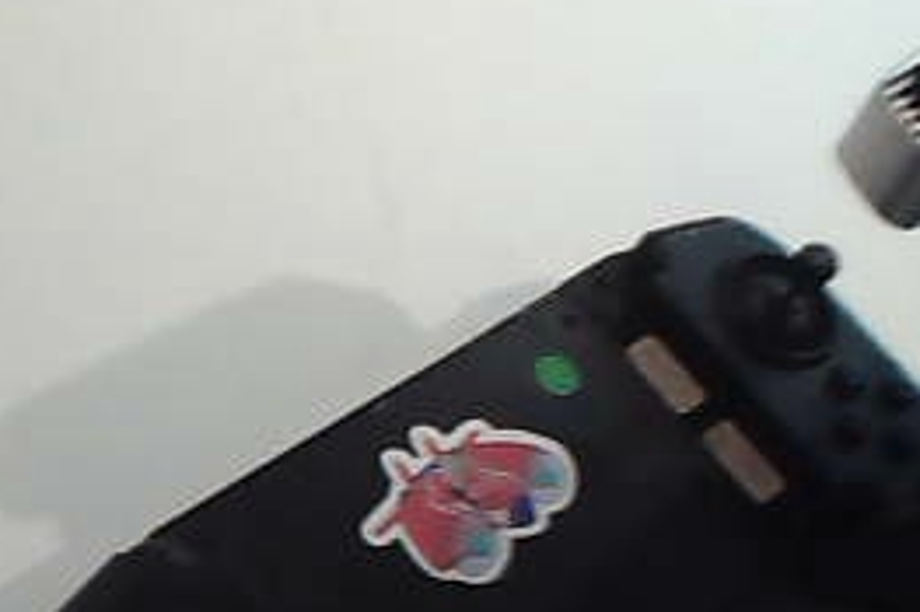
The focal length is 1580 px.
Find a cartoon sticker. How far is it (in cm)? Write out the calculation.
Pixel: (473, 491)
Opposite edges: (384, 473), (544, 524)
Size in pixels = √((544 - 384)² + (524 - 473)²) = 168 px
Actual size ≈ 3.6 cm
Distance = focal length × actual size / size in pixels = 1580 × 3.6 / 168 = 33.9 cm
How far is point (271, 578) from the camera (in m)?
0.30
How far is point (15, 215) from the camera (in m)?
0.34
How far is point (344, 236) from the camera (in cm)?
37.6
